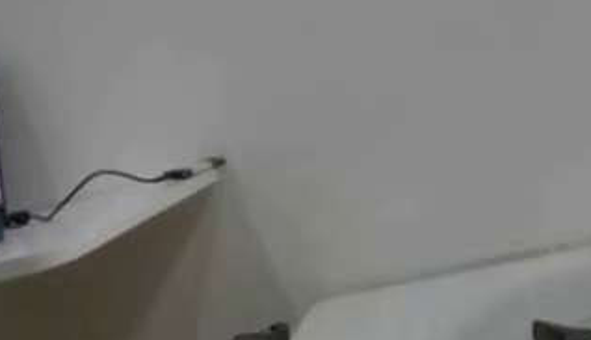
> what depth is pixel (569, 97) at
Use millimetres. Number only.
700
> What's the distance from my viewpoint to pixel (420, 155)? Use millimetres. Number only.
768
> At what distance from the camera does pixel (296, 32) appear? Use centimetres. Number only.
78.0
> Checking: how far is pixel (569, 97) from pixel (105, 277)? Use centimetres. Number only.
69.5
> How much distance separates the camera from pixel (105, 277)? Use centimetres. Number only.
93.6
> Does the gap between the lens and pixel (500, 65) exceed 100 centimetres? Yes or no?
No
